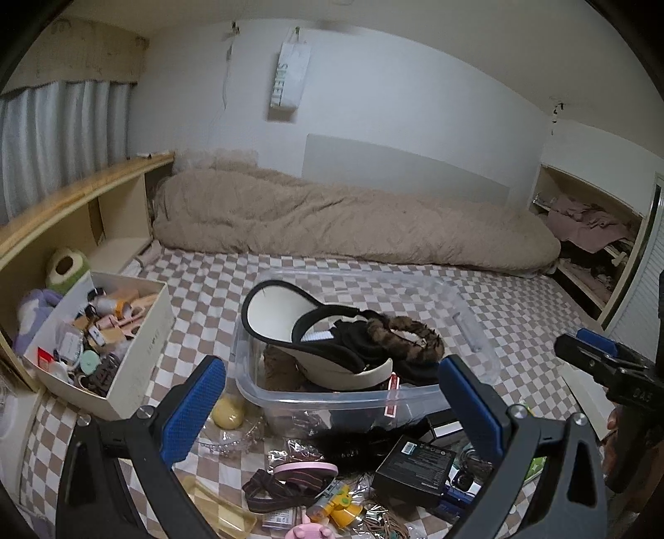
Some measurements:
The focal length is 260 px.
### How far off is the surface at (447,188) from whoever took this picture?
115.4 cm

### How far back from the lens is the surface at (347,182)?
108.8 cm

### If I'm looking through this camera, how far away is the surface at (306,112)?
89.6 cm

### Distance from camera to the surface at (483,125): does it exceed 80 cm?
yes

